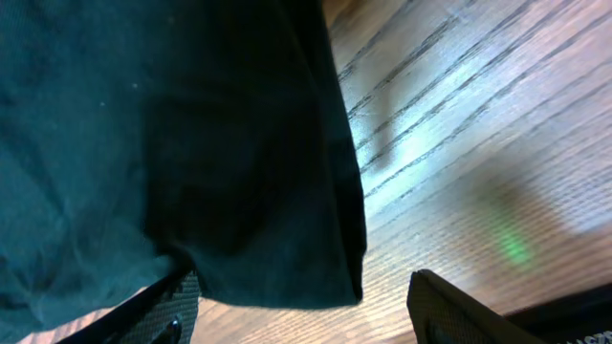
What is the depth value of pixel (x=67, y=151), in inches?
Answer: 4 in
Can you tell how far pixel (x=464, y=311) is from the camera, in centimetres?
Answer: 6 cm
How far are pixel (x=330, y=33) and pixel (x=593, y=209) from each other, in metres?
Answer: 0.13 m
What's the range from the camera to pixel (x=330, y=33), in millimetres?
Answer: 84 mm
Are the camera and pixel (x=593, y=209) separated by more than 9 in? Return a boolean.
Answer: false
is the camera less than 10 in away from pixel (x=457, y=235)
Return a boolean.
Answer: true
